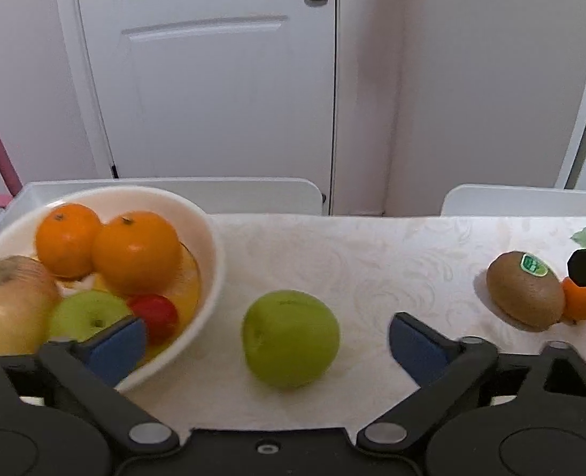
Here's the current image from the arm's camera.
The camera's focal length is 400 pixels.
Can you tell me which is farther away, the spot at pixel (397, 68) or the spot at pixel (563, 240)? spot at pixel (397, 68)
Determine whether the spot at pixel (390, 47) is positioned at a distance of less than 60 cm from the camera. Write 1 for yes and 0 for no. 0
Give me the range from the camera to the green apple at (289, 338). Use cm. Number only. 19.6
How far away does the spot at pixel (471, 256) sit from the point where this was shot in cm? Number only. 30.0
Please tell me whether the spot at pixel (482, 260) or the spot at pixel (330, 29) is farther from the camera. spot at pixel (330, 29)
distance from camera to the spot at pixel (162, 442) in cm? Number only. 5.8
